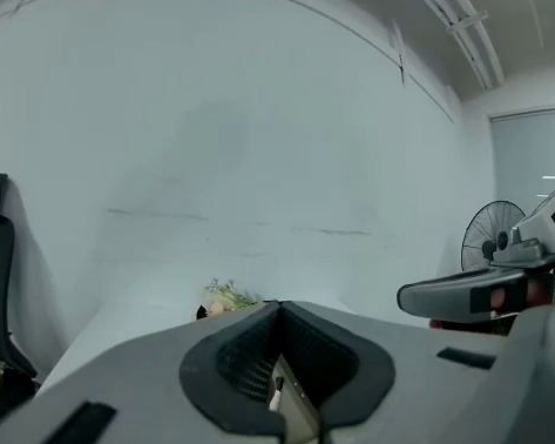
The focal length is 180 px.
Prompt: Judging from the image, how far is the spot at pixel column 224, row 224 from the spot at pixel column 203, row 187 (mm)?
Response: ~137 mm

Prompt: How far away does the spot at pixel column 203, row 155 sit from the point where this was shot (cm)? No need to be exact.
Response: ~51 cm

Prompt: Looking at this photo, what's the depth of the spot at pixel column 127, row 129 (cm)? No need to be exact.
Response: ~41 cm

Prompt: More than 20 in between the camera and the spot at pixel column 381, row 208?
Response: yes

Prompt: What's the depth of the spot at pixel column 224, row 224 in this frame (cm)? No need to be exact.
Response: ~56 cm

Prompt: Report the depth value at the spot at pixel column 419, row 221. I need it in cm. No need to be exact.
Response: ~95 cm

